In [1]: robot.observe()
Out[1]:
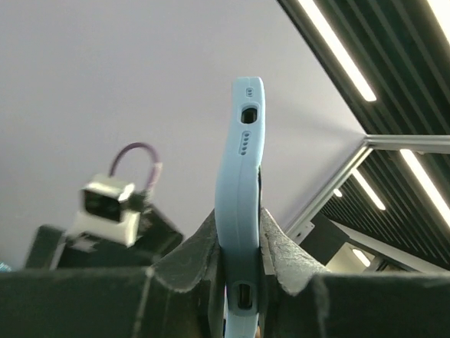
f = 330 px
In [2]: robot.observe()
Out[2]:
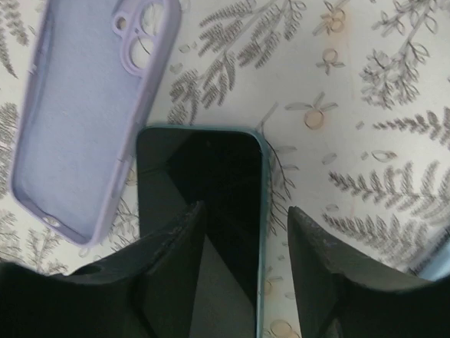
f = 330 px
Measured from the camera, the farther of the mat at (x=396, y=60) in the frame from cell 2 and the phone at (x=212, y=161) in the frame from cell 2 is the phone.
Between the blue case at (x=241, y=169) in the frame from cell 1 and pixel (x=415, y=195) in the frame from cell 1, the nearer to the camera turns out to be the blue case at (x=241, y=169) in the frame from cell 1.
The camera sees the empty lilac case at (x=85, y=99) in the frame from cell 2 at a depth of 195 mm.
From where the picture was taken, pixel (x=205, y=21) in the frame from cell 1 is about 798 mm away.
